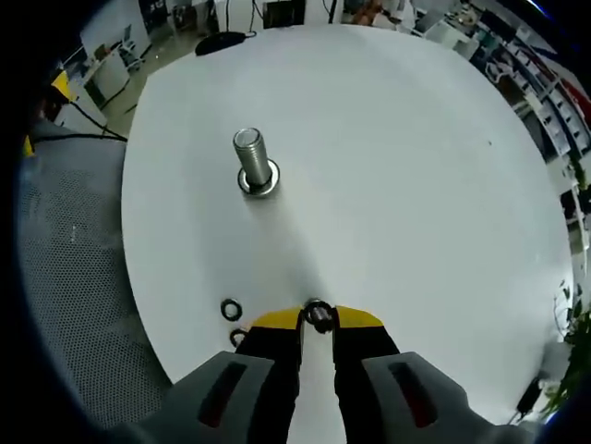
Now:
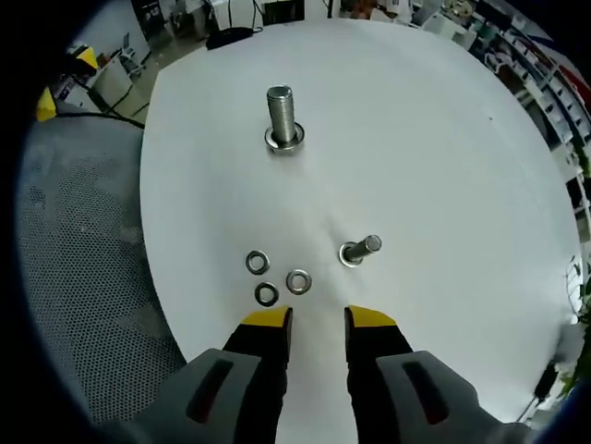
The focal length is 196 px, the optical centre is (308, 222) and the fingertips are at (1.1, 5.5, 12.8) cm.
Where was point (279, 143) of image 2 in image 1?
[252, 187]
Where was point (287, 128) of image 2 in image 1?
[260, 173]
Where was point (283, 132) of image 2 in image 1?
[256, 177]
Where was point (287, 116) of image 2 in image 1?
[259, 161]
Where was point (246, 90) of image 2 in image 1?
[229, 110]
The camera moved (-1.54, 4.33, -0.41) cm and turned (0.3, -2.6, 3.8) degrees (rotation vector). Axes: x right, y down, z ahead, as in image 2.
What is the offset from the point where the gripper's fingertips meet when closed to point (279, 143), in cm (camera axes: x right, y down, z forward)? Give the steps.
Same point in image 1: (252, 187)
Lens distortion: too large to triangulate
Depth ≈ 16.4 cm
Right of the camera ≈ -2.6 cm
Down from the camera ≈ -7.0 cm
Offset = (right, down, depth) − fingertips = (-2.6, -7.0, 16.4) − (1.1, 5.5, 12.8) = (-3.7, -12.5, 3.6) cm
Is that point where the fingertips would close? no
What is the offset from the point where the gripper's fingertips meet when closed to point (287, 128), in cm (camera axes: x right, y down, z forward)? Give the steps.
Same point in image 1: (260, 173)
Lens distortion: too large to triangulate
Depth ≈ 14.9 cm
Right of the camera ≈ -1.7 cm
Down from the camera ≈ -7.8 cm
Offset = (right, down, depth) − fingertips = (-1.7, -7.8, 14.9) − (1.1, 5.5, 12.8) = (-2.8, -13.3, 2.1) cm
Is that point where the fingertips would close? no
